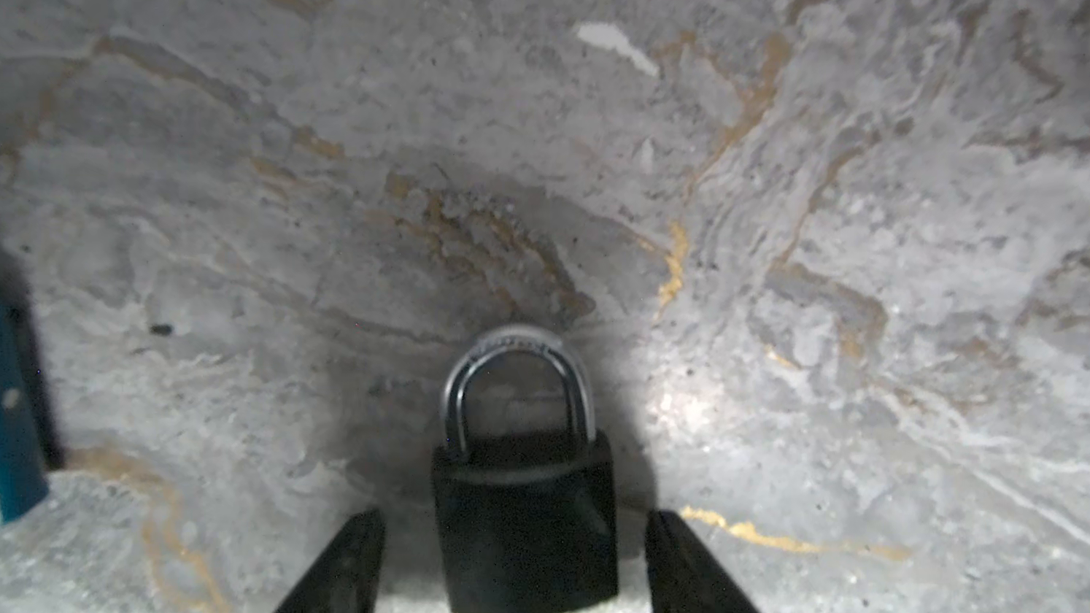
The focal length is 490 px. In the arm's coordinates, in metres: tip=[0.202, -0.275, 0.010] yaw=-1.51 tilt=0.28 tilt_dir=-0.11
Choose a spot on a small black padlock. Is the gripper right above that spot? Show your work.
Small black padlock: at (525, 530)
Where the gripper would land: (512, 547)
Error right in the image ≈ 0.002 m
Error up in the image ≈ 0.010 m
Image right, in the arm's axes = (cos(yaw), sin(yaw)) = (cos(-1.51), sin(-1.51)) = (0.061, -0.998)
Image up, in the arm's axes = (-sin(yaw), cos(yaw)) = (0.998, 0.061)
Move = error right × image right + error up × image up = 0.002 × (0.061, -0.998) + 0.010 × (0.998, 0.061) = (0.010, -0.001) m
Goal = tip + move = (0.202, -0.275) + (0.010, -0.001) = (0.212, -0.276) m
Length of the move = √(0.010² + (-0.001)²) = 0.010 m
Lined up (within 0.02 m)? 0.010 < 0.02, so yes
